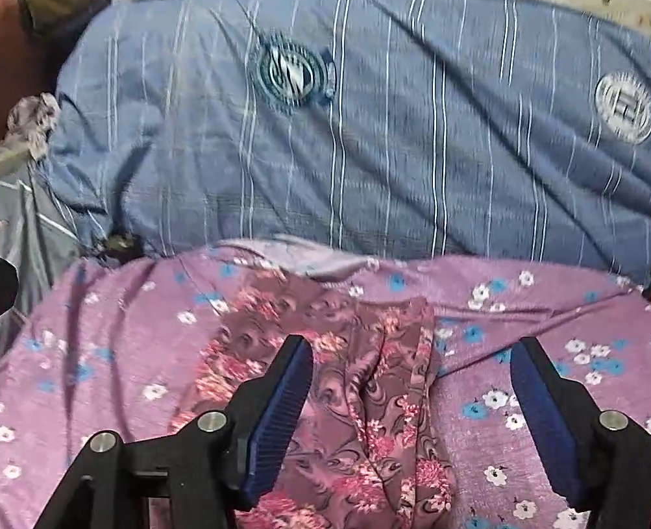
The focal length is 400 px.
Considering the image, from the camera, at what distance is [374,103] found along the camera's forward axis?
0.54 metres

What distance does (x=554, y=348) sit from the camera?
0.41 meters

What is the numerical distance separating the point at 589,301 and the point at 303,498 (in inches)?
17.76

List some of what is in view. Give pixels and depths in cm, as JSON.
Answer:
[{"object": "sheet", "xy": [631, 377], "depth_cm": 34.4}]

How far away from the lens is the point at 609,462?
55mm

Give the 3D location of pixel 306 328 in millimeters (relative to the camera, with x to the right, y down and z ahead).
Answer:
(-20, 63, 394)

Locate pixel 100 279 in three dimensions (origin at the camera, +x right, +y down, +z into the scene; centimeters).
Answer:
(-34.5, 2.7, 53.8)

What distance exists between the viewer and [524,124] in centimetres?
48.3

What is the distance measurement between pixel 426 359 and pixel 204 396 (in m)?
0.20

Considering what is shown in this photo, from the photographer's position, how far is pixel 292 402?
101mm

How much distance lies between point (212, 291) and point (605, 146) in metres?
0.62

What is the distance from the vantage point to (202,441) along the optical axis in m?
0.07

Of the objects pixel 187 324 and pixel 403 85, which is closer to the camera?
pixel 187 324

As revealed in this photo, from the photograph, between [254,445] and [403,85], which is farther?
[403,85]

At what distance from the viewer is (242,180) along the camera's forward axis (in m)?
0.57

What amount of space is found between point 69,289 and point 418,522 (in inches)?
19.76

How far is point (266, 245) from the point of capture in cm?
57.8

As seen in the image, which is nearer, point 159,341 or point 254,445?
point 254,445
